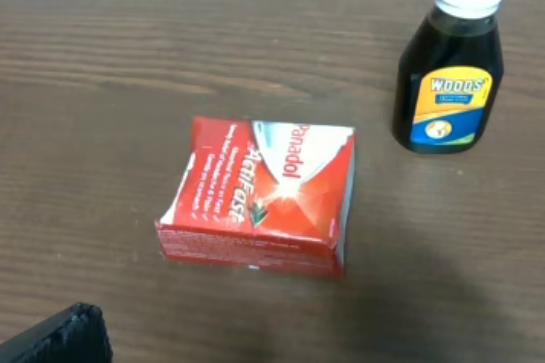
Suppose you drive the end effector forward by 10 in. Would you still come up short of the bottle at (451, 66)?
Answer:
no
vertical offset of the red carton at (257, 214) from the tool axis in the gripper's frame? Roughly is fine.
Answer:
0.05 m down
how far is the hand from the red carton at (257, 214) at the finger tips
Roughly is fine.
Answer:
about 0.13 m
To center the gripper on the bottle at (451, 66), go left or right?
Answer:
right
